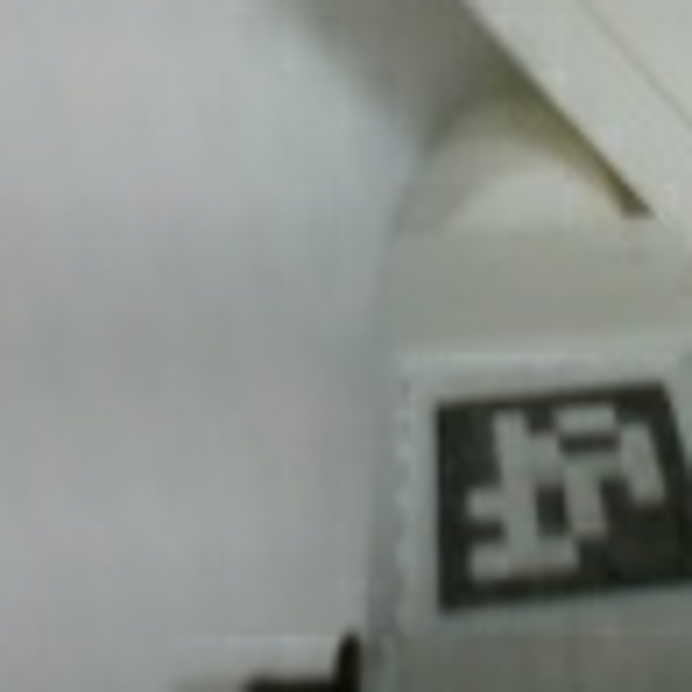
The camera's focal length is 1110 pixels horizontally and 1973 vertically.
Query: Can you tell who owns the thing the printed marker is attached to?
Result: No, I can't tell who owns it from the photo.
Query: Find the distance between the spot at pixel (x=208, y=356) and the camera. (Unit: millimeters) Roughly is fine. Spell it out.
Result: One hundred fifty-three millimetres
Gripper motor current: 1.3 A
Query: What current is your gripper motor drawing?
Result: My gripper motor is drawing 1.3 A.
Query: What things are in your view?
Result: I see a square black-and-white marker on a pale surface, a pale straight-edged piece at the top right, a plain whitish area on the left and something dark at the bottom edge.
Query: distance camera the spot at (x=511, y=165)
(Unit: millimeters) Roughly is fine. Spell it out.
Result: One hundred twenty-seven millimetres
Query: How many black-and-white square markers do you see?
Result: Just one.
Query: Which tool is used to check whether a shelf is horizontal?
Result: A spirit level.
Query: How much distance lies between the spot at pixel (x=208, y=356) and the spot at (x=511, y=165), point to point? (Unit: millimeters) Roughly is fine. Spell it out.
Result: Forty-seven millimetres
